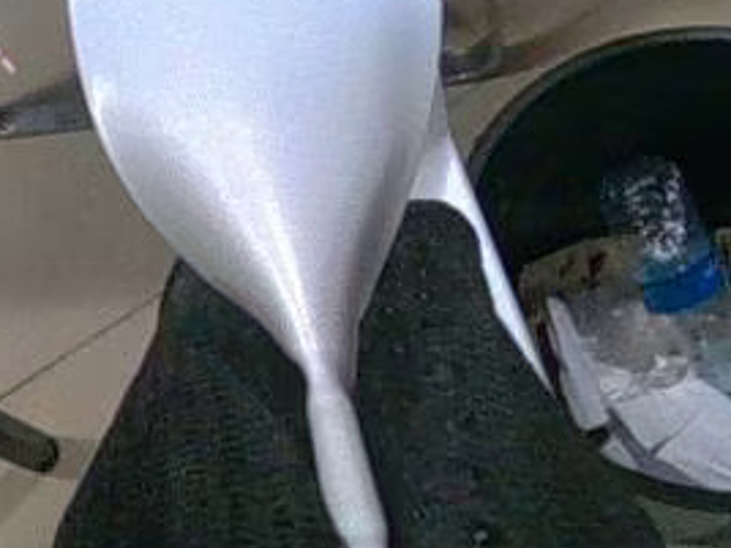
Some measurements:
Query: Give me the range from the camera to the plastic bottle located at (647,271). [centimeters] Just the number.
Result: 66.6
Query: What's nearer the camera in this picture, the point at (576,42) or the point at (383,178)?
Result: point at (383,178)
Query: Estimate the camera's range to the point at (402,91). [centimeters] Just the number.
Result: 7.9
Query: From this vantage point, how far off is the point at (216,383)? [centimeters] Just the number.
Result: 6.7
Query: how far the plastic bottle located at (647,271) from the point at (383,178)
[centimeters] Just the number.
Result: 61.2
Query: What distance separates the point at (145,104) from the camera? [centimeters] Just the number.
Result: 7.5
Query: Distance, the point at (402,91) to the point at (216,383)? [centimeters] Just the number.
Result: 2.6
